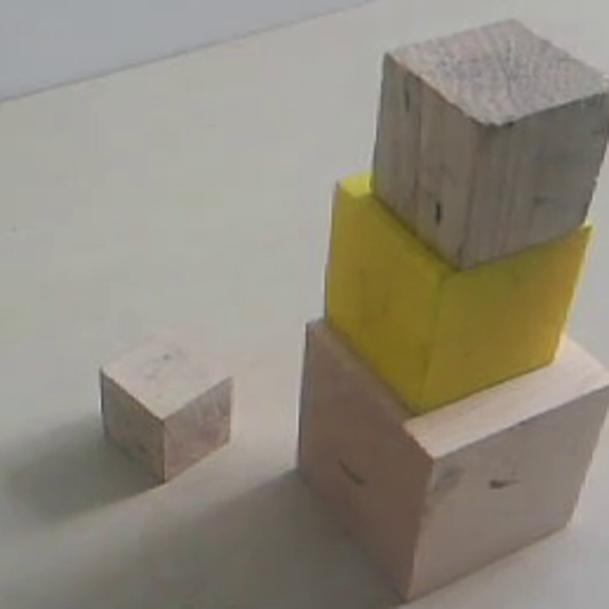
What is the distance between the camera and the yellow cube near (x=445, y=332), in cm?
Approximately 36.7 centimeters
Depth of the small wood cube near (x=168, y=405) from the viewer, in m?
Approximately 0.454 meters
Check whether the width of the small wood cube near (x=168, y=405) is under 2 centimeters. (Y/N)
N
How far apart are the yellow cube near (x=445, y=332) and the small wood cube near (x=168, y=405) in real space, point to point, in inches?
Approximately 5.1 inches
